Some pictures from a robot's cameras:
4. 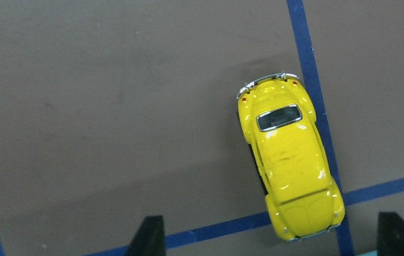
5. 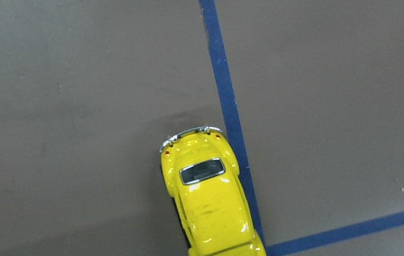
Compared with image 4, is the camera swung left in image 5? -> no
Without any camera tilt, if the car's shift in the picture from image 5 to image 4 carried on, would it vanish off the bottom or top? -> top
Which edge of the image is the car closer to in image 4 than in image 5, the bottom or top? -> top
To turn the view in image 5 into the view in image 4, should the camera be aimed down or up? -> down
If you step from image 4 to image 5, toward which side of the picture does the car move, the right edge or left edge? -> left edge
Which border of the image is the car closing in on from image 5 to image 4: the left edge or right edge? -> right edge
